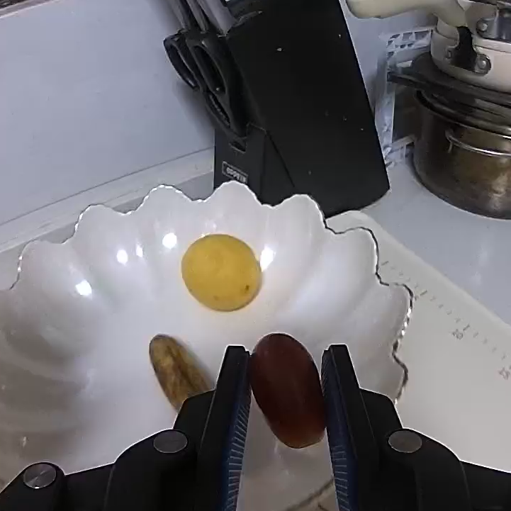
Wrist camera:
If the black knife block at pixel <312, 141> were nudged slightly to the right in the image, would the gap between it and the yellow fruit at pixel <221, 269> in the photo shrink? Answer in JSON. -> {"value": "no"}
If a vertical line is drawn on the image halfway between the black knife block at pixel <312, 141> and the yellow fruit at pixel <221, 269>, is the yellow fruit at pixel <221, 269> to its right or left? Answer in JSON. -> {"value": "left"}
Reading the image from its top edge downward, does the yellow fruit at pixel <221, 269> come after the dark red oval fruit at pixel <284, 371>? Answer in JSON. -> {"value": "no"}
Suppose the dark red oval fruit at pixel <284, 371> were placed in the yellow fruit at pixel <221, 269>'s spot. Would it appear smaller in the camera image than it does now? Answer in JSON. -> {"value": "yes"}
